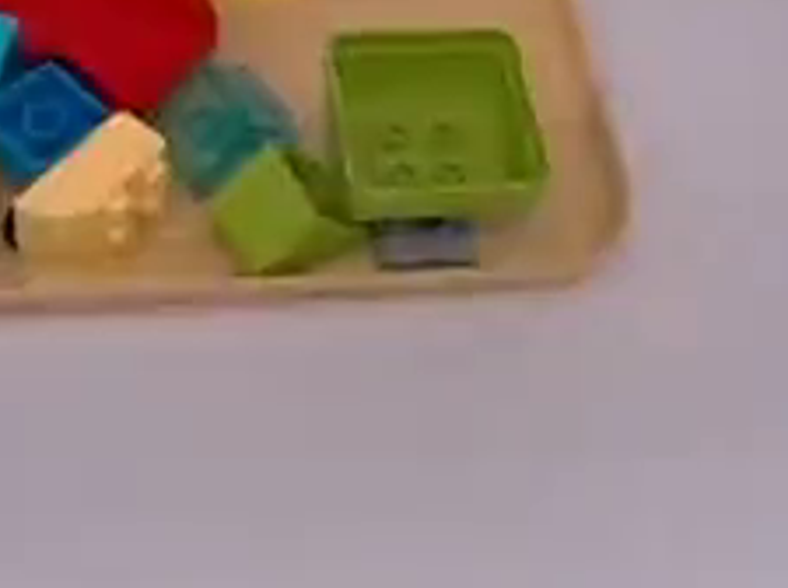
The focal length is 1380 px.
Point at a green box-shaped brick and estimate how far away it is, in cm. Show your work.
Location: (439, 127)
Edge pixels: (326, 130), (536, 123)
Size in pixels = sqrt((536 - 326)^2 + (130 - 123)^2) = 210 px
Real size ≈ 6.7 cm
Depth = focal length * real size / size in pixels = 1380 * 6.7 / 210 = 44.0 cm
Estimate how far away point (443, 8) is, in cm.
52.1
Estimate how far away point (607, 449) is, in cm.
42.3
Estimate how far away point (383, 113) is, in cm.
44.1
